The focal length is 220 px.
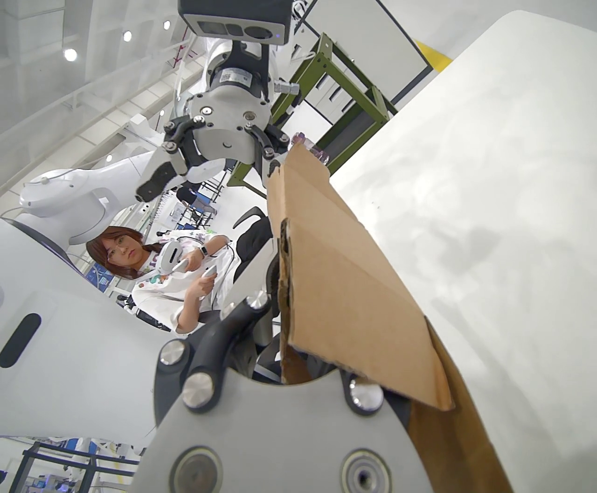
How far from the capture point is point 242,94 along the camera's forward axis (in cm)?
20.2

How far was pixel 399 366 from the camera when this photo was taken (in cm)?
7.1

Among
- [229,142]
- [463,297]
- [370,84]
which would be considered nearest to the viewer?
[229,142]

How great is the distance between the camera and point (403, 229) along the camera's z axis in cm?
33.4

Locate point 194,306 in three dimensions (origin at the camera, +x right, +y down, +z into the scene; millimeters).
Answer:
(-399, 293, 873)

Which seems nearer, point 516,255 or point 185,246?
point 516,255

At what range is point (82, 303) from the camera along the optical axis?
0.329 metres

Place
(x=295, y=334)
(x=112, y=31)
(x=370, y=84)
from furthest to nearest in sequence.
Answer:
1. (x=112, y=31)
2. (x=370, y=84)
3. (x=295, y=334)

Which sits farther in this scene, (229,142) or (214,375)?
(229,142)

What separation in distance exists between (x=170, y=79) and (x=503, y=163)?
7.518 metres

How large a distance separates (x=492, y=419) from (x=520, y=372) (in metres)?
0.047

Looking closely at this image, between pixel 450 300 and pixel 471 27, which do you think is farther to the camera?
pixel 471 27

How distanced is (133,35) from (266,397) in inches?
272.07

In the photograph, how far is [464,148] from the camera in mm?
297

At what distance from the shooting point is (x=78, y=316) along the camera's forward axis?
316 mm

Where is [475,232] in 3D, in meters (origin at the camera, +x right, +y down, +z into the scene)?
(0.209, 0.001, 0.246)

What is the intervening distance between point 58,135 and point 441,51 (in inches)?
240.38

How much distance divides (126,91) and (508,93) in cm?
718.7

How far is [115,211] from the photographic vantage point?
17.74 inches

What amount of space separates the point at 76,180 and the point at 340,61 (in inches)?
36.35

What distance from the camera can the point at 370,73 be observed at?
1.212 m

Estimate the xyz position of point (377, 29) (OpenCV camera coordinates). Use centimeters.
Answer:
(42.7, -104.1, 108.1)

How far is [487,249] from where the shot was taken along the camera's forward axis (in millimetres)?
229
